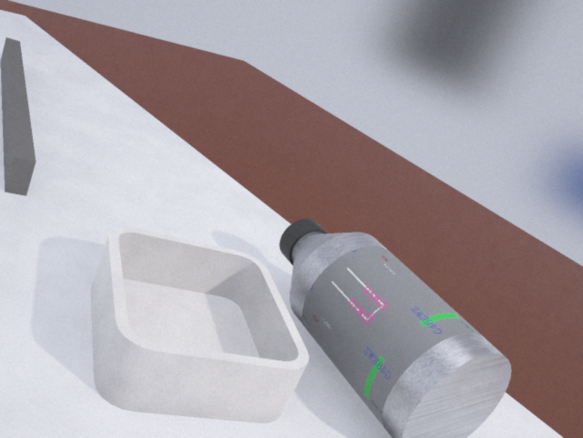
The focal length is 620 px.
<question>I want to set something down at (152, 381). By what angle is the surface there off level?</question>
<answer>90 deg</answer>
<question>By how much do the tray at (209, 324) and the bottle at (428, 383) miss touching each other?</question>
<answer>1.5 cm</answer>
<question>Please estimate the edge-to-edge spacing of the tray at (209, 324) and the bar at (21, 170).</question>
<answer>8.7 cm</answer>
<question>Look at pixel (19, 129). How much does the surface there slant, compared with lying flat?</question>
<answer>0 deg</answer>
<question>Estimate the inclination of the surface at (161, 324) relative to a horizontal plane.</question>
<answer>0 deg</answer>
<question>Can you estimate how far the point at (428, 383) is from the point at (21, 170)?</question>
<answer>26.1 cm</answer>
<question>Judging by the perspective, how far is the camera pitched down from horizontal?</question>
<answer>20 deg</answer>
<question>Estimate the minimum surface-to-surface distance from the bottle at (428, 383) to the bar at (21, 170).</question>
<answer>15.4 cm</answer>
